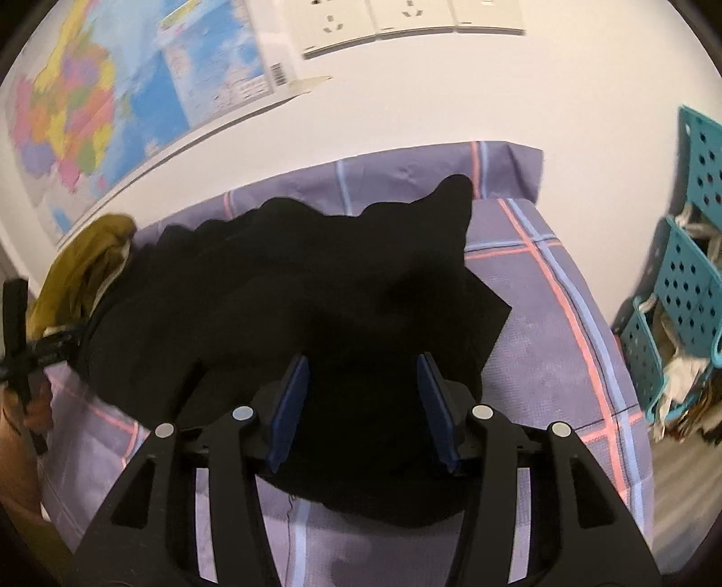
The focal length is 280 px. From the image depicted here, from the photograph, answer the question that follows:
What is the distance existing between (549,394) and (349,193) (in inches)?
10.86

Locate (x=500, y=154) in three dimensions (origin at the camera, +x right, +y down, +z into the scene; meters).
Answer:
(0.151, -0.153, 0.248)

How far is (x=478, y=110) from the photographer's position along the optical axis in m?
0.23

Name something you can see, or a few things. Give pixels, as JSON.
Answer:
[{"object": "teal baskets", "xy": [691, 280]}]

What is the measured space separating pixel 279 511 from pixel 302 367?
7.8 cm

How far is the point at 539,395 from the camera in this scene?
0.11 m

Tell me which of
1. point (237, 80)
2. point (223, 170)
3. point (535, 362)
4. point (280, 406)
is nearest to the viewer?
point (280, 406)

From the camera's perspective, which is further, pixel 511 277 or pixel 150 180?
pixel 150 180

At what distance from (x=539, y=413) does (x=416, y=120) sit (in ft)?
0.94

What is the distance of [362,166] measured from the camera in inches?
11.21

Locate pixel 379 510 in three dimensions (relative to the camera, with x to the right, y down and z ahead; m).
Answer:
(0.007, 0.087, 0.087)

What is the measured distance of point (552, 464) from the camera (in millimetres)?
52

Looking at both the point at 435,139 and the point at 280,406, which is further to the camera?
the point at 435,139

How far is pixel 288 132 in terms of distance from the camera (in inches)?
10.78

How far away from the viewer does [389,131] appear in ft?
0.87

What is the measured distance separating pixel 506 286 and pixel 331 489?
149 millimetres

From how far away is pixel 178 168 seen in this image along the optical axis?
30.5 cm

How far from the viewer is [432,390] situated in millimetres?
89
